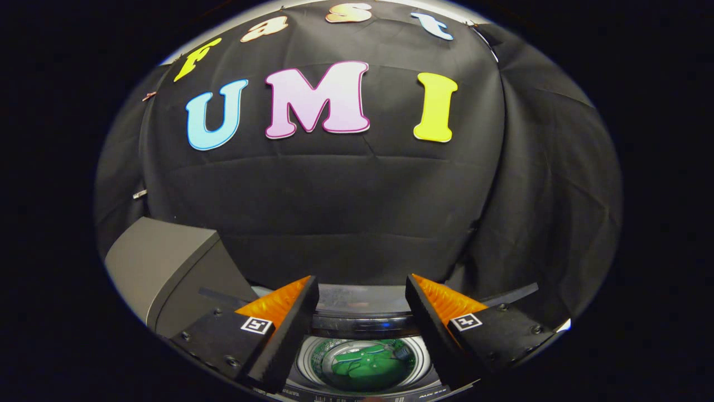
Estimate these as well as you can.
Along the viewing direction, how far away is the spot at x=396, y=113 in millimeters? Use a full sentence.
Answer:
In camera coordinates, the spot at x=396, y=113 has a depth of 536 mm.
I'm wondering how far the spot at x=255, y=243 is from the spot at x=272, y=121. [millimeters] Use a full sentence.
Answer:
The actual distance between the spot at x=272, y=121 and the spot at x=255, y=243 is close to 620 mm.
How far is the spot at x=336, y=213 from where the picture was taken in millimeters? Tell me briefly.
Answer:
The spot at x=336, y=213 sits 691 mm from the camera.
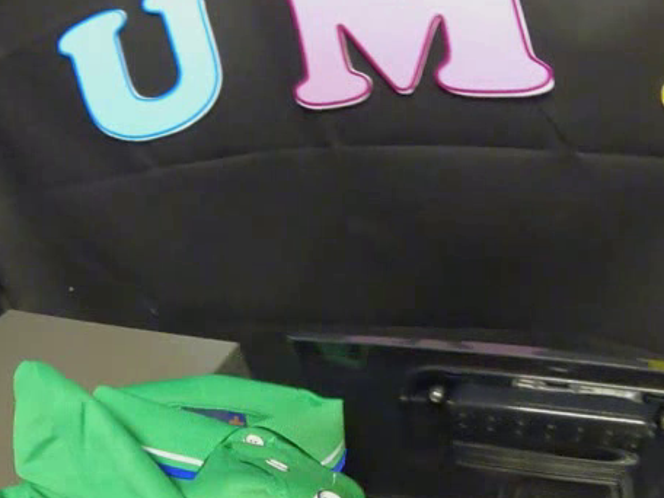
Along the viewing direction, how far away is the spot at x=338, y=280 in millimeters? Use a full sentence.
Answer:
In camera coordinates, the spot at x=338, y=280 has a depth of 826 mm.
I'm wondering how far the spot at x=58, y=166 is from the spot at x=178, y=264. [millimeters] Use a full sentence.
Answer:
The actual distance between the spot at x=178, y=264 and the spot at x=58, y=166 is close to 364 mm.
How far is the spot at x=401, y=192 from where the picture was taken in millimeters? Tell me briefly.
Answer:
The spot at x=401, y=192 sits 709 mm from the camera.
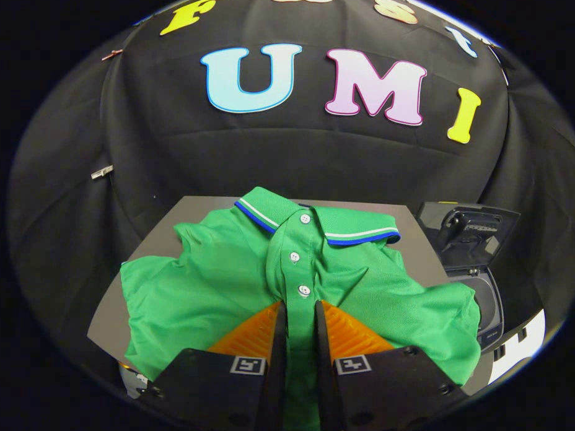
Along the viewing direction, how far away is the spot at x=375, y=172 in millimeters? Use a full sentence.
Answer:
In camera coordinates, the spot at x=375, y=172 has a depth of 713 mm.
I'm wondering how far the green polo shirt near x=223, y=282 is from the spot at x=372, y=340. [millimeters] Use a full sentence.
Answer:
The actual distance between the spot at x=372, y=340 and the green polo shirt near x=223, y=282 is close to 131 mm.
How far is the green polo shirt near x=223, y=282 from where the picture was taken in millimeters? Use a full sentence.
Answer:
The green polo shirt near x=223, y=282 sits 162 mm from the camera.
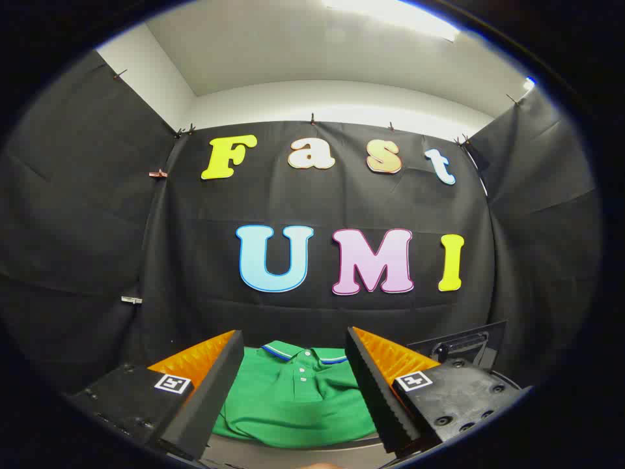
Along the viewing direction, how far away is the spot at x=357, y=118 in millimeters? Use a full sentence.
Answer:
In camera coordinates, the spot at x=357, y=118 has a depth of 1204 mm.
I'm wondering how far the booth wall near x=329, y=306 is from the spot at x=370, y=260. [millimeters] Use a full sentence.
Answer:
The actual distance between the spot at x=370, y=260 and the booth wall near x=329, y=306 is close to 279 mm.
How far is the booth wall near x=329, y=306 from where the picture was taken in millimeters? Tell me briefly.
Answer:
The booth wall near x=329, y=306 sits 820 mm from the camera.
